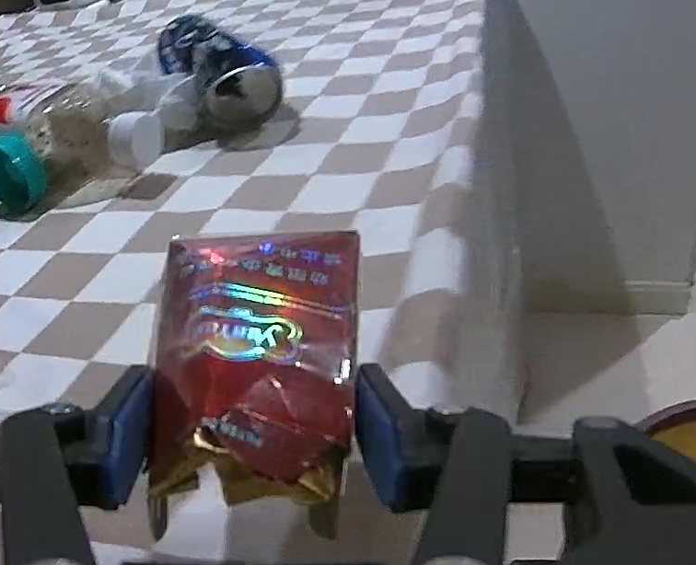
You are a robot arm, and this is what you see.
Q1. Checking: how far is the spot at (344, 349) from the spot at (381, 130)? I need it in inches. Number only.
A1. 12

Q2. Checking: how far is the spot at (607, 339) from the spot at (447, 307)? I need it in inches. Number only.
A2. 46

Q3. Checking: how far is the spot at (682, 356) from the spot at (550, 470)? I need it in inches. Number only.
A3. 52

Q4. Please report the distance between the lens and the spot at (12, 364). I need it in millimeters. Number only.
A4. 273

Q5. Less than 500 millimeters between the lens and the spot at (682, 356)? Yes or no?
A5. no

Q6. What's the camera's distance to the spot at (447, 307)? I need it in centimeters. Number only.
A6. 26

